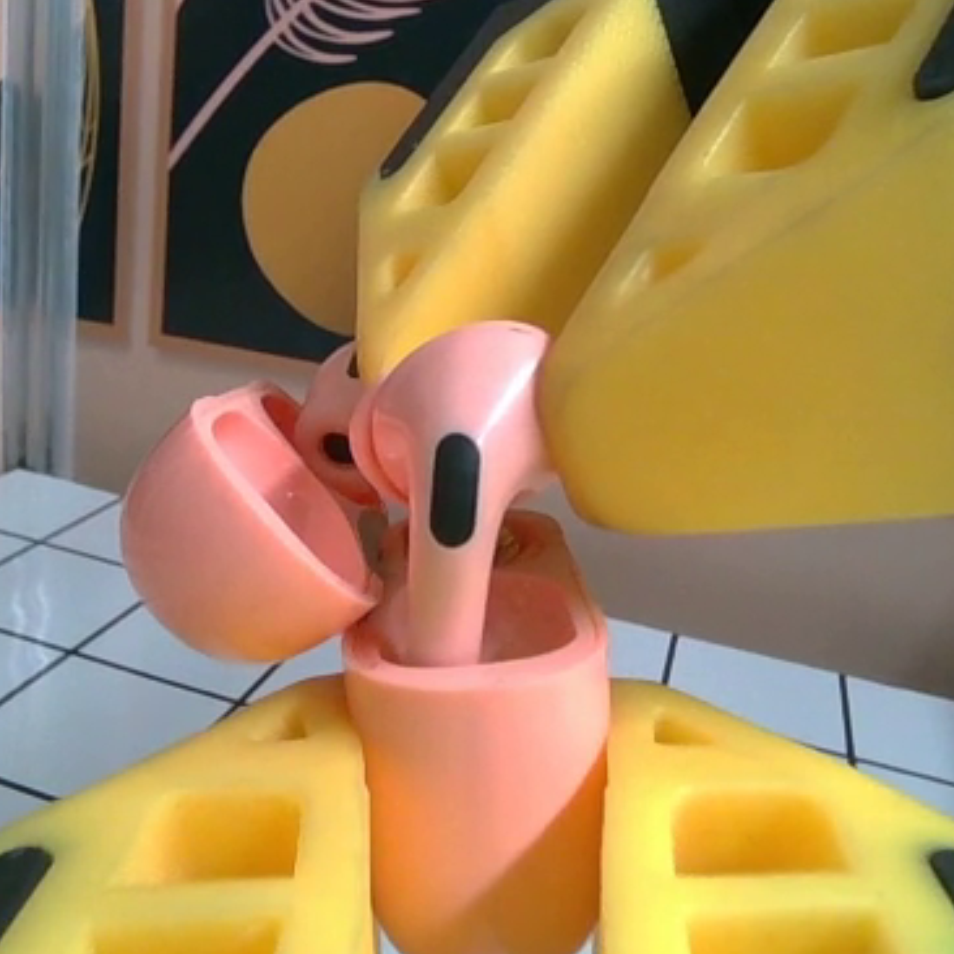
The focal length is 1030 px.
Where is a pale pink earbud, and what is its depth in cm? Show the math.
Location: (447, 436)
Endpoints: (448, 332), (455, 663)
Span in the image = √((455 - 448)² + (663 - 332)²) = 331 px
True span ≈ 2.5 cm
Distance from the camera = focal length · true span / span in the image = 1030 · 2.5 / 331 = 7.8 cm
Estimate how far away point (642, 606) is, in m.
0.718
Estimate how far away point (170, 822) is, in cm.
6.7
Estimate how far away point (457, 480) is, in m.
0.075
